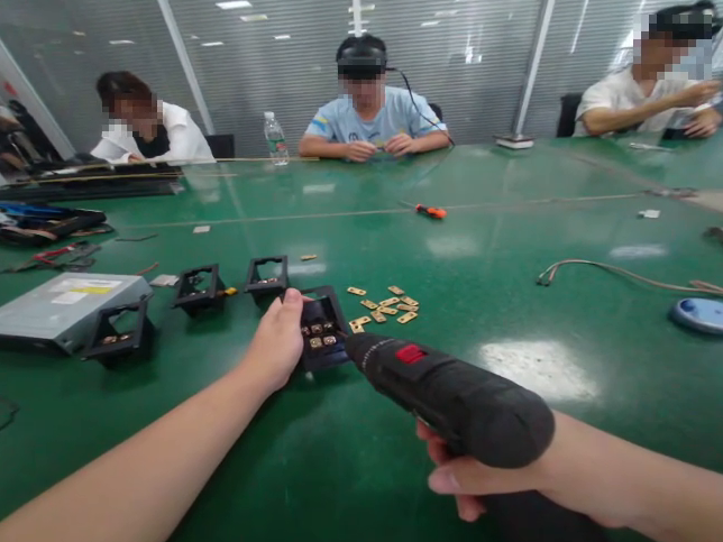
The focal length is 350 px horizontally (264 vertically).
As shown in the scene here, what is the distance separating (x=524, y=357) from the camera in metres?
0.387

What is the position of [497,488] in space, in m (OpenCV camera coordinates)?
(0.068, 0.146, 0.177)

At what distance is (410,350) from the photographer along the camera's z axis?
0.708 ft

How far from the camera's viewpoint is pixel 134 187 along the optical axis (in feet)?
3.539

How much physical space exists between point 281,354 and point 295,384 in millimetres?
68

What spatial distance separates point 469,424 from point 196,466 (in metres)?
0.224

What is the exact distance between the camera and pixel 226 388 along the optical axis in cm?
29.5

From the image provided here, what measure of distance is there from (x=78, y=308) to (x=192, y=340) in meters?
0.173

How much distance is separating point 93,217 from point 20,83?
2.734 metres

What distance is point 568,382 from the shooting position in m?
0.354

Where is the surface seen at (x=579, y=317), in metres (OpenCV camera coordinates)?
(0.273, 0.077, 0.455)

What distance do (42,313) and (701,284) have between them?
0.899 m

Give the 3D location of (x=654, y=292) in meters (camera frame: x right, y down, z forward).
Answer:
(0.400, 0.040, 0.500)

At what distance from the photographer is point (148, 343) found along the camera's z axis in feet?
1.445

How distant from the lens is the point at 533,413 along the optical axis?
154 millimetres

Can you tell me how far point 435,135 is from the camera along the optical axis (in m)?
1.495

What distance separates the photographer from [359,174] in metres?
1.421
